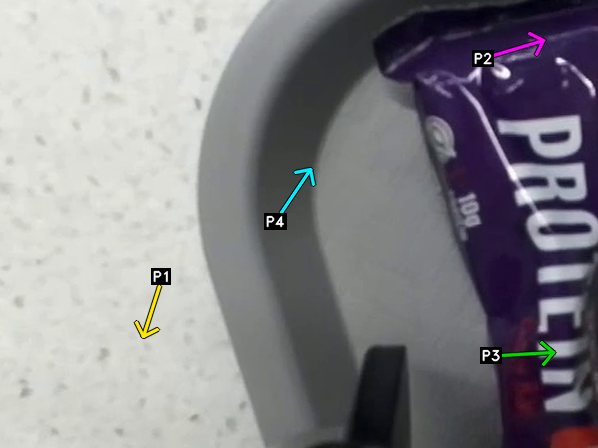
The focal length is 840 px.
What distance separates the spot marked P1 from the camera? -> 0.201 m
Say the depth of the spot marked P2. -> 0.157 m
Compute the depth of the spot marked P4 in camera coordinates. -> 0.186 m
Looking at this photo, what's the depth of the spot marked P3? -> 0.147 m
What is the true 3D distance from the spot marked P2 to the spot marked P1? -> 0.110 m
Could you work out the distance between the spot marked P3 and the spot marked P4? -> 0.068 m
